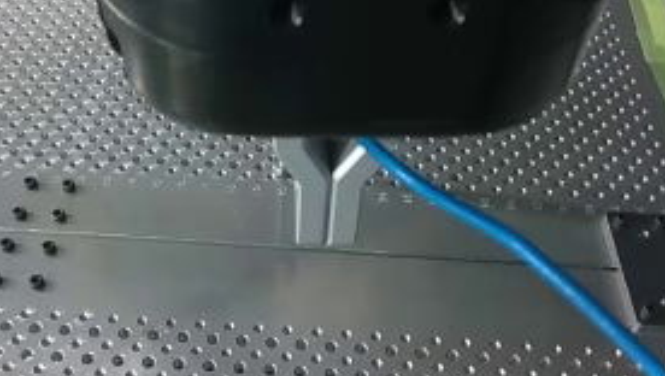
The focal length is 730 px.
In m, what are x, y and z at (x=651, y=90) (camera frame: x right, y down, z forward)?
(0.286, -0.088, 0.690)

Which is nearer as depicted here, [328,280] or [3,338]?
[3,338]

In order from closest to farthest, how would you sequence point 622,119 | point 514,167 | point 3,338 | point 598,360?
1. point 3,338
2. point 598,360
3. point 514,167
4. point 622,119

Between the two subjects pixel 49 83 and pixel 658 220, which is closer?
pixel 658 220

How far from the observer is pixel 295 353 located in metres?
0.48

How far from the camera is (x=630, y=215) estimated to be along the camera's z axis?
0.58m

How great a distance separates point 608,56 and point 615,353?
322 mm

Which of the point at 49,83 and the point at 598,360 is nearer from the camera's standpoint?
the point at 598,360

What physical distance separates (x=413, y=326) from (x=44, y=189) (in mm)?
300

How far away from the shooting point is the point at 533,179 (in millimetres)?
607

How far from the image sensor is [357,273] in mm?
532

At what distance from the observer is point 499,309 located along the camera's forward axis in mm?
523

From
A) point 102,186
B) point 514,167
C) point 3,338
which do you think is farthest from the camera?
point 514,167

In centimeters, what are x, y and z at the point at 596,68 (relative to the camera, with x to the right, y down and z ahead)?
(24.3, -11.1, 70.5)

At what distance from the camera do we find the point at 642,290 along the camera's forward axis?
0.54m

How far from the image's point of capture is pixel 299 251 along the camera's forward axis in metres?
0.54

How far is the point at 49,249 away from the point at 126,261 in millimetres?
57

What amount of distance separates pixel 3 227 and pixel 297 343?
0.779ft

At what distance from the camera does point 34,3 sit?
710 mm

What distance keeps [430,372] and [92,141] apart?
0.33 metres

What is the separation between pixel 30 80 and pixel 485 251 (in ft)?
1.37

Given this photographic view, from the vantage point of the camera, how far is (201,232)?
545 mm

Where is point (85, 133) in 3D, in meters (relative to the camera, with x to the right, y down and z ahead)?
(-0.207, -0.046, 0.601)
